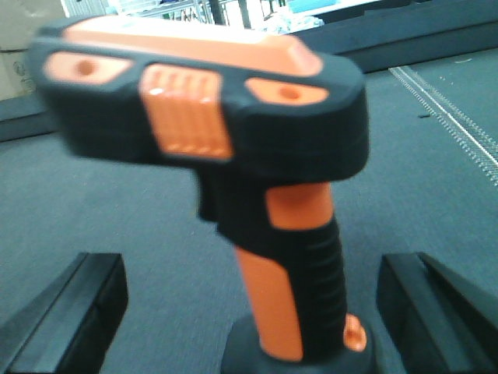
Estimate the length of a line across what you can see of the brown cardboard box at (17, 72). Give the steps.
Actual span ~ 9.0 cm
Endpoints: (17, 51), (17, 96)
Span in pixels = 96 - 51 = 45 px
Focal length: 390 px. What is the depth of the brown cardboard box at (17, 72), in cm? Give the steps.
Distance = focal length * actual span / span in pixels = 390 * 9.0 / 45 = 78.0 cm
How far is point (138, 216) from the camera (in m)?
0.367
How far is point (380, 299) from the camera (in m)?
0.109
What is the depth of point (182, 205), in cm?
37.0
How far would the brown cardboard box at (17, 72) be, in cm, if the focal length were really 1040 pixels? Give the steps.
Distance = focal length * actual span / span in pixels = 1040 * 9.0 / 45 = 208.0 cm
